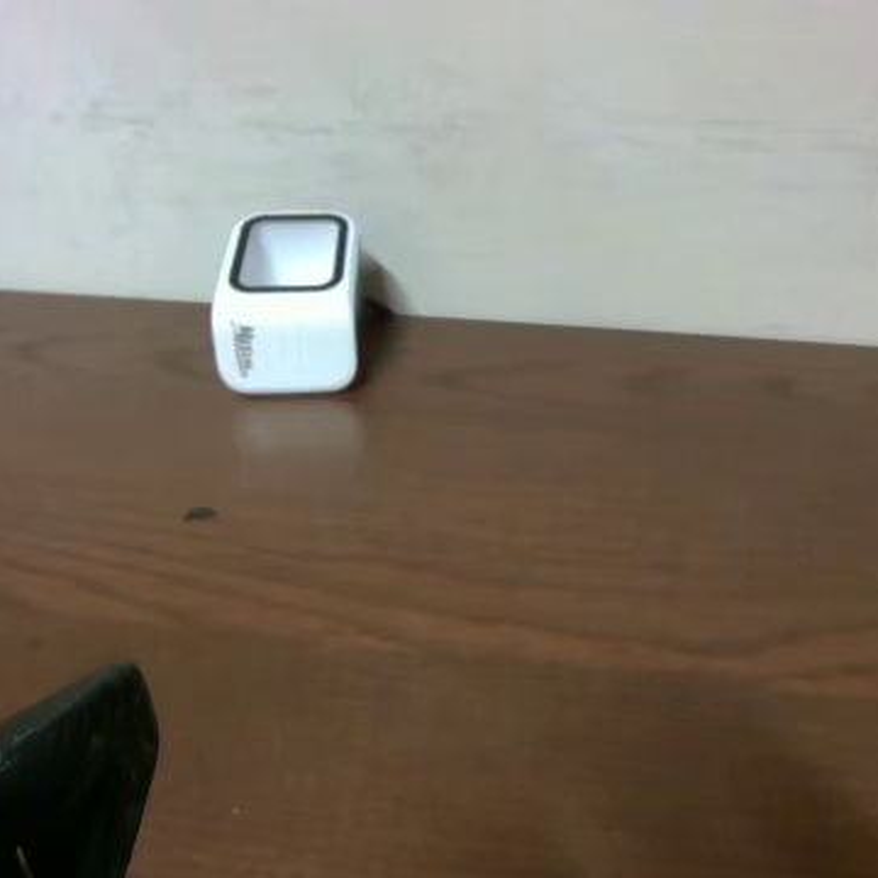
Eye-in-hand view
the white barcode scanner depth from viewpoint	47.7 cm.
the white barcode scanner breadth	8.7 cm.
